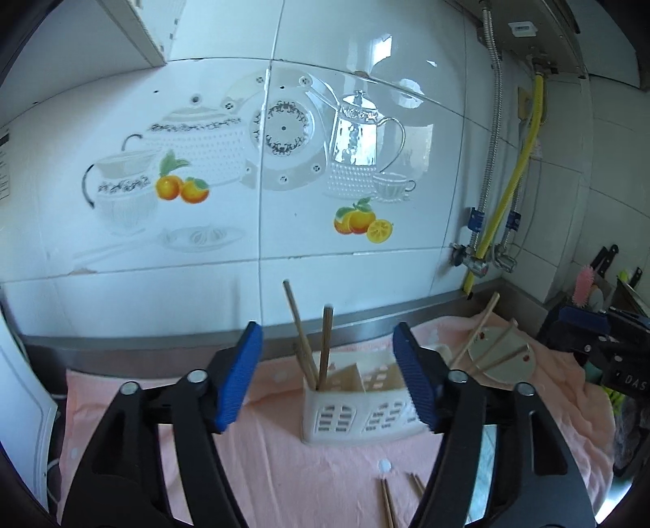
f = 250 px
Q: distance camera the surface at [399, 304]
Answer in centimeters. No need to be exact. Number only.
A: 45
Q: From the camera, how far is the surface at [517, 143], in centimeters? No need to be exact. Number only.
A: 42
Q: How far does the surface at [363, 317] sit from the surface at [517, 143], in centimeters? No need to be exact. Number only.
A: 55
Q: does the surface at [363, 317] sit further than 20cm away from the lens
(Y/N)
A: Y
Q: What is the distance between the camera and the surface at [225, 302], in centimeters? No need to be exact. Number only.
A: 32
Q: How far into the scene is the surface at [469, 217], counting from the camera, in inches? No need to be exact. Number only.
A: 17
